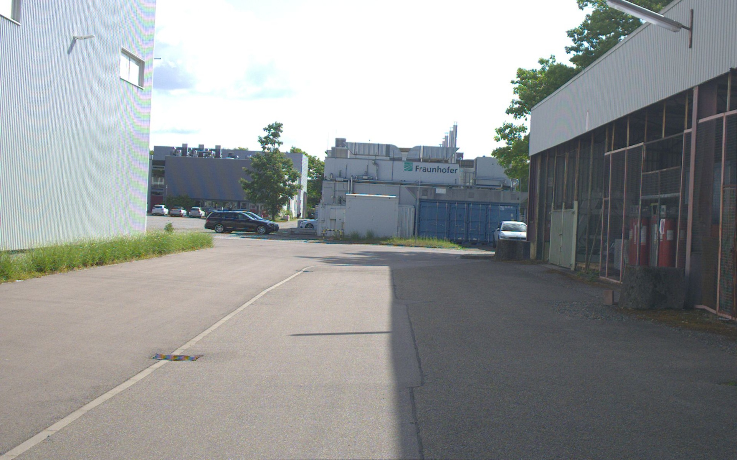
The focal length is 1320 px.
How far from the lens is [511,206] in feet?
255

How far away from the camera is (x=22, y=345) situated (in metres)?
14.3

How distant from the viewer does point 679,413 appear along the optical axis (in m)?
10.5

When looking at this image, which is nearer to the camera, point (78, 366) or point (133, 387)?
point (133, 387)

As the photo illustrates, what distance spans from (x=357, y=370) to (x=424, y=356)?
61.5 inches

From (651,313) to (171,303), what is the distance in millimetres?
7903

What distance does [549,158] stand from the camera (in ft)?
161

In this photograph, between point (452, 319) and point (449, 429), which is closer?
point (449, 429)

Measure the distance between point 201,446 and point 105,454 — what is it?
63cm

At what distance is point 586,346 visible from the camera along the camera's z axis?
1604cm

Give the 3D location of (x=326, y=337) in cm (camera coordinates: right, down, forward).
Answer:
(-51, 143, 1674)

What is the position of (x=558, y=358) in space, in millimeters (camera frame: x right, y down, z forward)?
(2129, 1464, 14562)

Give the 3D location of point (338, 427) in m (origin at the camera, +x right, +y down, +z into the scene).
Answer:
(-0.20, 1.45, 9.49)

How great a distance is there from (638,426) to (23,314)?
1018 cm

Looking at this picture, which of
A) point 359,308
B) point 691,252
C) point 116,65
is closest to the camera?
point 359,308

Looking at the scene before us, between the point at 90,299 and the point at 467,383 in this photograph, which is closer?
the point at 467,383

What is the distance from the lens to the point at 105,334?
52.2 ft

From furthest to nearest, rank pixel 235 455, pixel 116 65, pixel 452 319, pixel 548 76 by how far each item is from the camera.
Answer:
pixel 548 76 > pixel 116 65 > pixel 452 319 > pixel 235 455

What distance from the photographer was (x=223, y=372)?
1309cm

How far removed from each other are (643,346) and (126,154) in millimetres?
29625

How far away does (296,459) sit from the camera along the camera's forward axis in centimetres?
820

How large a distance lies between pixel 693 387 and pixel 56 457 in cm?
636

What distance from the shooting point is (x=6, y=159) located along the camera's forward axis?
30.3 meters
